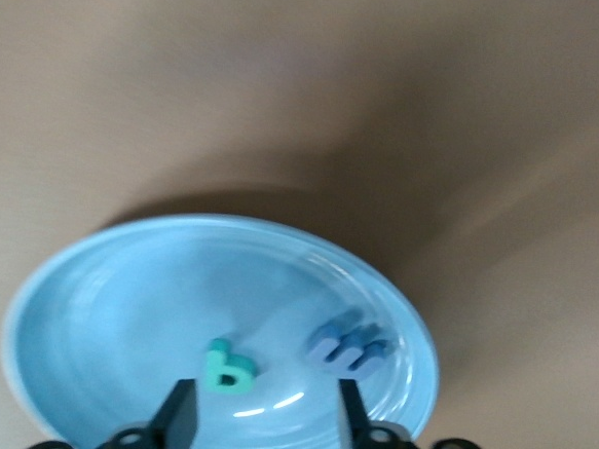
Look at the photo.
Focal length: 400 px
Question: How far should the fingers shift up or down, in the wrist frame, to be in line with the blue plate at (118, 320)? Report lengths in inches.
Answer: up by 1.0

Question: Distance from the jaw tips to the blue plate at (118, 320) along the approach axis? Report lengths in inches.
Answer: 1.1

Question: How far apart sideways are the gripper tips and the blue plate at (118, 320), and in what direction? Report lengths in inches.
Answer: left by 2.9

